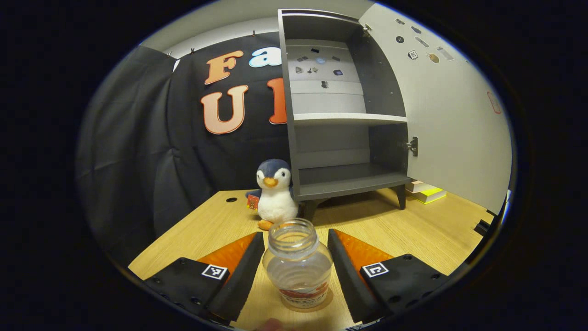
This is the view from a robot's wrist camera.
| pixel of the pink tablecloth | not found |
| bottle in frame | yes |
